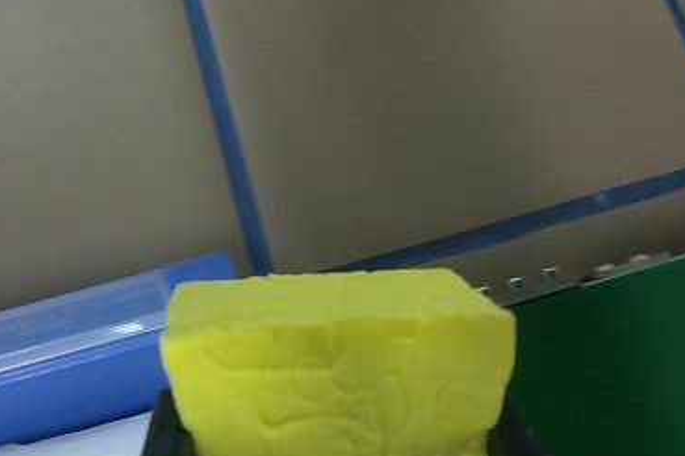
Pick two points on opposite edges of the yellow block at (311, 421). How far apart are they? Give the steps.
True span ≈ 4.8 cm
Edges: (184, 421), (494, 421)
Span in the image = 494 - 184 = 310 px
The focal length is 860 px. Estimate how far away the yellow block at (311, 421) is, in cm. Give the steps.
Distance from the camera = focal length · true span / span in the image = 860 · 4.8 / 310 = 13.3 cm
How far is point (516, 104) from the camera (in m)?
0.422
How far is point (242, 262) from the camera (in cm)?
39.3
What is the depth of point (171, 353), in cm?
13.1
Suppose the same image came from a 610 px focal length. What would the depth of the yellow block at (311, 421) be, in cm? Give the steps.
Distance from the camera = focal length · true span / span in the image = 610 · 4.8 / 310 = 9.4 cm
